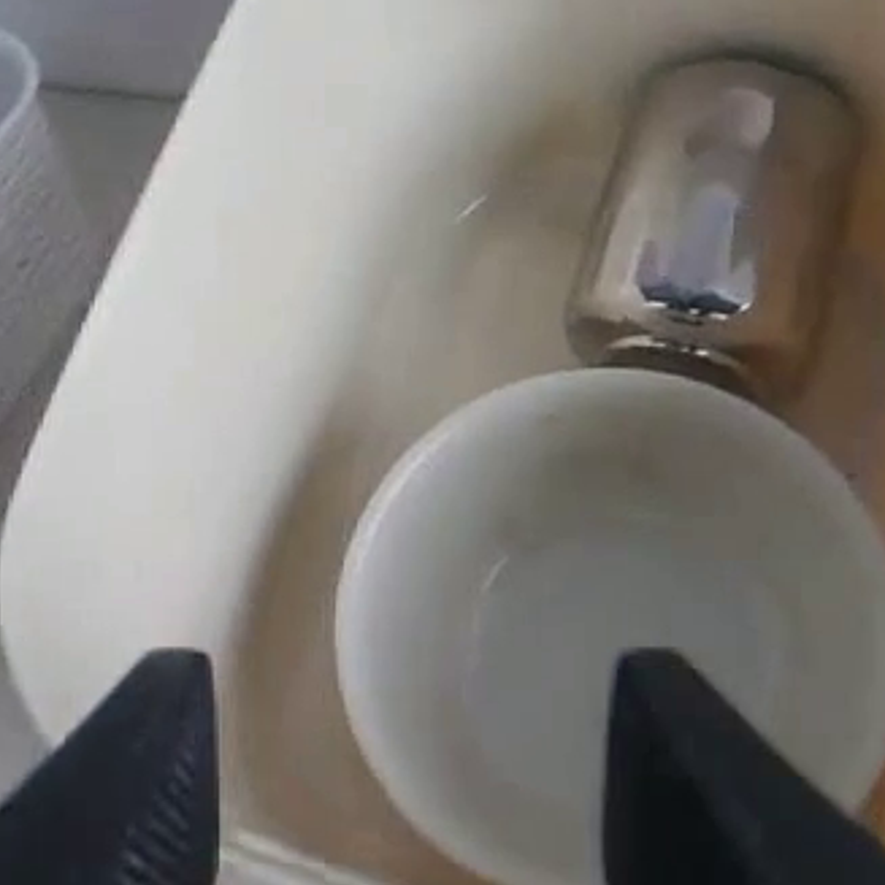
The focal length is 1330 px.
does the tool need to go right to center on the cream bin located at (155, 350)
No

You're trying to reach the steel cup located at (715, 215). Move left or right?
Right

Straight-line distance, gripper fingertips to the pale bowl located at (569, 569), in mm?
Approximately 238 millimetres

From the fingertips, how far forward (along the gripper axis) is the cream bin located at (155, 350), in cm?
Approximately 15.7 centimetres

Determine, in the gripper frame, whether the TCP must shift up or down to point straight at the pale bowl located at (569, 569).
Down

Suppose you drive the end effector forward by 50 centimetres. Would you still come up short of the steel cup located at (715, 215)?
No

